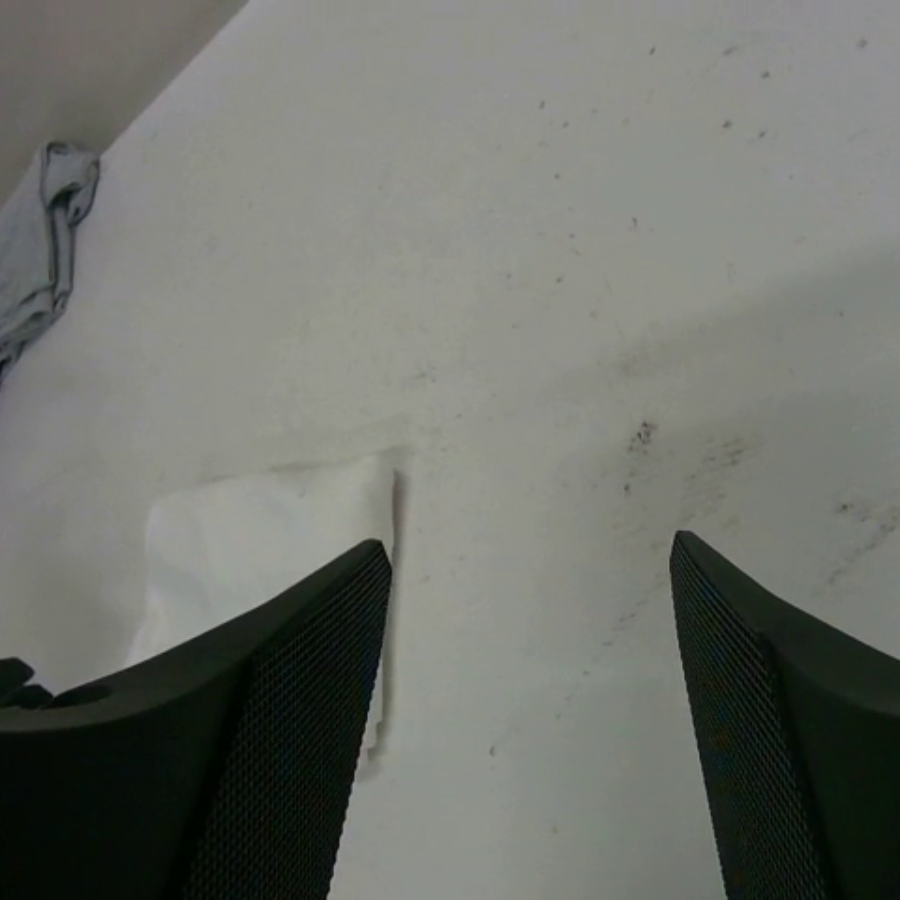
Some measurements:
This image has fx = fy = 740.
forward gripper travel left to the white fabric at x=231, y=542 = 0.126m
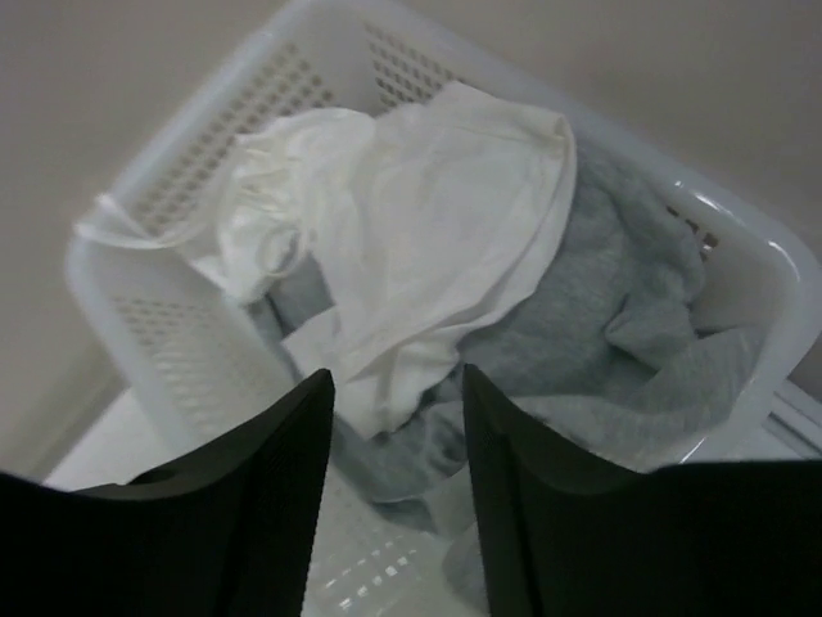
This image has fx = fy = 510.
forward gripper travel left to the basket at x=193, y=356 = 0.115m
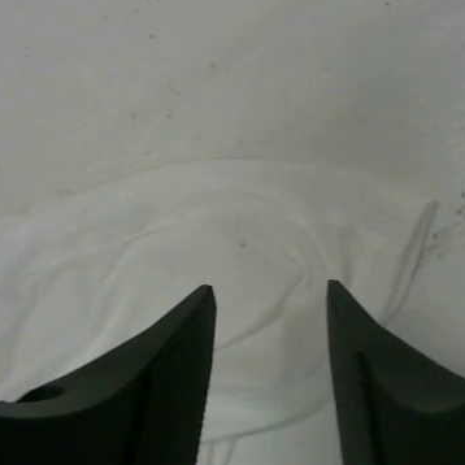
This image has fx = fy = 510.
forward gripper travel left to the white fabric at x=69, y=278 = 0.091m
